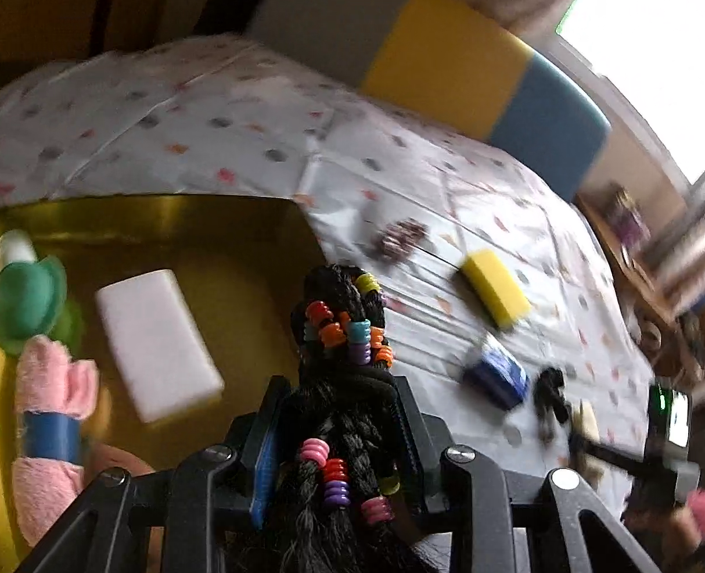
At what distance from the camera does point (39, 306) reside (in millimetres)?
162

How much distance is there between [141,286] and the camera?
0.706 feet

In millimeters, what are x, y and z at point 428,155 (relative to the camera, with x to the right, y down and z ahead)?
(152, -258, 662)

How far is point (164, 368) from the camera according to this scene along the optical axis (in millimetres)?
192

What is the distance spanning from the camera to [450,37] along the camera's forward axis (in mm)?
769

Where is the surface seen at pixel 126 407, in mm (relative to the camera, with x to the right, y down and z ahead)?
(-143, 77, 185)

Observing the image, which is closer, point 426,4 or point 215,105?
point 215,105

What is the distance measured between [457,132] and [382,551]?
3.247 feet

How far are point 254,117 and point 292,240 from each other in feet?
0.93

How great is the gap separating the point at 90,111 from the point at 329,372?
488 millimetres

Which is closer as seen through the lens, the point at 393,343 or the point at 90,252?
the point at 90,252

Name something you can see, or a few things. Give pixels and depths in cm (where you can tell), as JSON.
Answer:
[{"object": "blue band", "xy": [50, 428]}, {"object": "white sponge block", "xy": [157, 343], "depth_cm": 19.9}, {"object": "black braided hairpiece", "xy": [341, 350], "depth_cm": 11.2}, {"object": "gold tray", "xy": [241, 233], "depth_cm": 29.9}]

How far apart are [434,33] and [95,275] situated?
95.8 cm

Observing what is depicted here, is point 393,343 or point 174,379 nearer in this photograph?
point 174,379

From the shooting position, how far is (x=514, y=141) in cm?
90.2

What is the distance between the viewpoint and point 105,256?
0.24 meters

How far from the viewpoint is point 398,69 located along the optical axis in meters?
0.83

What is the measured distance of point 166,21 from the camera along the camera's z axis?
3.142 feet
